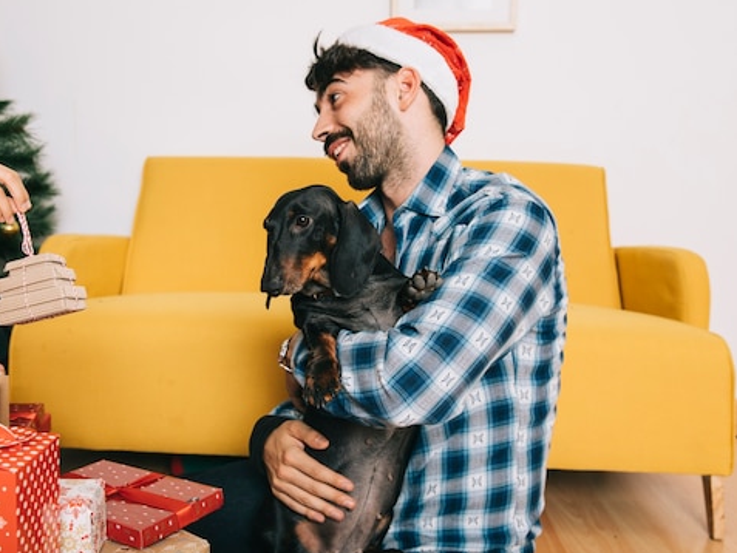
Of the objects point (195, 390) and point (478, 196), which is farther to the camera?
point (195, 390)

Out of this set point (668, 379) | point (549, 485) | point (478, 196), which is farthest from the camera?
point (549, 485)

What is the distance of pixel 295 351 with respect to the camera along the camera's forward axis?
3.59 ft

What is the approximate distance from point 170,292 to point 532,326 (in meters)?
1.55

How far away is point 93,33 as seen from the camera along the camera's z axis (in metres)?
2.87

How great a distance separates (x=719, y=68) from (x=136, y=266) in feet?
7.73

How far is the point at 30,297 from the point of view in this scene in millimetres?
961

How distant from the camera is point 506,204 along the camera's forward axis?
1048 mm

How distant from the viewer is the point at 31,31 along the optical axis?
2.87 meters

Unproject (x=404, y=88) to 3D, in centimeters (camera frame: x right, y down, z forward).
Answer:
(6, -33, 127)

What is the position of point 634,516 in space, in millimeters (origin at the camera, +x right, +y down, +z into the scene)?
(744, 675, 2069)

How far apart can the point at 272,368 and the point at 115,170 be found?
1.49 metres

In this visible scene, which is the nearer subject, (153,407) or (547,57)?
(153,407)

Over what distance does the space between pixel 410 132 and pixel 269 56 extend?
1.79m

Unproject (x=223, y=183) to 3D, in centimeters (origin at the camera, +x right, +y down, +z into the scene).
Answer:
(-52, -34, 258)

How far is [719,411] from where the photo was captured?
1.84 metres

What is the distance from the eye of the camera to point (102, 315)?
6.23ft

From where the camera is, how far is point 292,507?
1.14 meters

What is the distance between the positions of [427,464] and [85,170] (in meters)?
2.34

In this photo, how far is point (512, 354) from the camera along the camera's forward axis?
107cm

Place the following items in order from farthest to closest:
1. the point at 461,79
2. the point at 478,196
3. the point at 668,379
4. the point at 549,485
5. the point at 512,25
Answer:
1. the point at 512,25
2. the point at 549,485
3. the point at 668,379
4. the point at 461,79
5. the point at 478,196

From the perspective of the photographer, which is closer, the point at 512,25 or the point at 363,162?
the point at 363,162

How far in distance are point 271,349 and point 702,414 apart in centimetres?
109
